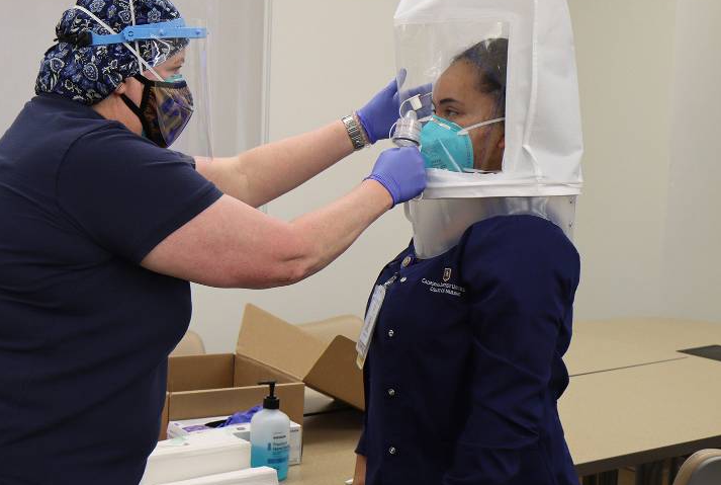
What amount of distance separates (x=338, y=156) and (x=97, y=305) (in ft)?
2.69

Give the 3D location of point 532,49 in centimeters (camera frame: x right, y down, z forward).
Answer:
(27, -30, 150)

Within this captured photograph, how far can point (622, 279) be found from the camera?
4960 mm

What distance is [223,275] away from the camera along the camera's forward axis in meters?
1.42

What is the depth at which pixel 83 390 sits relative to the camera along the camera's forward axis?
1.37 meters

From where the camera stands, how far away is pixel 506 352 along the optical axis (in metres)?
1.45

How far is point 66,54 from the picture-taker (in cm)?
145

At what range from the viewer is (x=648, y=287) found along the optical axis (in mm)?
4801

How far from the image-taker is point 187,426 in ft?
7.30

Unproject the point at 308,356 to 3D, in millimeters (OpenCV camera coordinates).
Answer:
(-135, 299, 2509)

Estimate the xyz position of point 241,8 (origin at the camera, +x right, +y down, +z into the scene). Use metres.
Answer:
(-0.51, -1.00, 4.06)

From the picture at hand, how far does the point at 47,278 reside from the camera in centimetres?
135

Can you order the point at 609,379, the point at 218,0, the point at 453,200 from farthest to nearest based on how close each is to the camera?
the point at 218,0, the point at 609,379, the point at 453,200

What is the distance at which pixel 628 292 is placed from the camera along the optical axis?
4923 millimetres

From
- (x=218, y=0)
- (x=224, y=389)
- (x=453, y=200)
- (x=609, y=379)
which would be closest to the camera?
(x=453, y=200)

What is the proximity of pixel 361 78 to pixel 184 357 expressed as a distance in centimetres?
228

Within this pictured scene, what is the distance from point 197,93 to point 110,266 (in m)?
0.44

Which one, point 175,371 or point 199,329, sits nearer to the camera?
point 175,371

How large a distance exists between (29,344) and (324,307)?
122 inches

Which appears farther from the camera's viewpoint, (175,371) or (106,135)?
(175,371)

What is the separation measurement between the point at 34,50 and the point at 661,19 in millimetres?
2906

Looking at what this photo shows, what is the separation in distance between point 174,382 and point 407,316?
3.64ft

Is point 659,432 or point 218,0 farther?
point 218,0
